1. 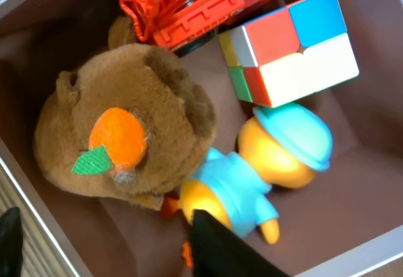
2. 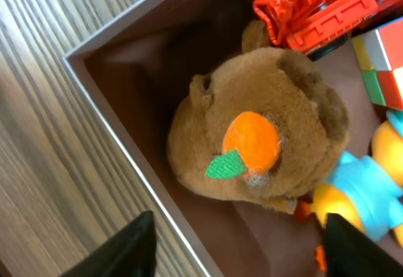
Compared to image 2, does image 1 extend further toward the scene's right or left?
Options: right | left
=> right
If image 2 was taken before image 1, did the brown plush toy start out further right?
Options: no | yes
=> yes
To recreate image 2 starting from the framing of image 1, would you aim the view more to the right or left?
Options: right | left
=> left
